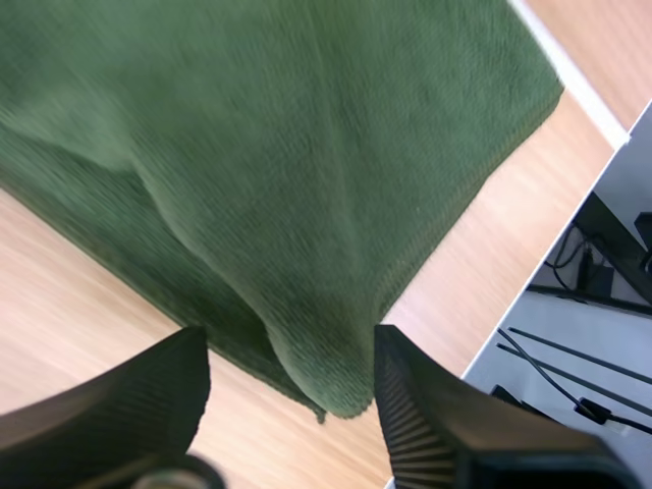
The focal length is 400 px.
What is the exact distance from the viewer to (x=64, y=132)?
15.3 centimetres

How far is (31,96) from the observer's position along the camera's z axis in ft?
0.491

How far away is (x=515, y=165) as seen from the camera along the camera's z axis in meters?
0.217

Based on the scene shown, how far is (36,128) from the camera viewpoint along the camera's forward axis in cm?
15.1

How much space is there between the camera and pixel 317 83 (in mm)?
171

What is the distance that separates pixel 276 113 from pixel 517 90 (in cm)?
12.9

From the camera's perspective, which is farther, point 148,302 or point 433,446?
point 148,302

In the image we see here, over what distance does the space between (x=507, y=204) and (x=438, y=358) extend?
91 millimetres

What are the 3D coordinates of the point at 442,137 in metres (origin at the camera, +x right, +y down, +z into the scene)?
(0.054, -0.052, 0.195)

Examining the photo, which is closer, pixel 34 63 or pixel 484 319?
pixel 34 63

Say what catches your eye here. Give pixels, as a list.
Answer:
- towel [307,204]

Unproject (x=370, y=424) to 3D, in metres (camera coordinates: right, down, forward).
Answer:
(0.018, 0.090, 0.196)

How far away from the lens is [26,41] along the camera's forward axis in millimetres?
150

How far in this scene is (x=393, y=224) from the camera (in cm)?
19.0

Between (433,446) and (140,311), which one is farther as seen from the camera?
(140,311)

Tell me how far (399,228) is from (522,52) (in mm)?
115

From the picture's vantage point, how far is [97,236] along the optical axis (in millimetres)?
161

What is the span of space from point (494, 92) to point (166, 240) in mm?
175
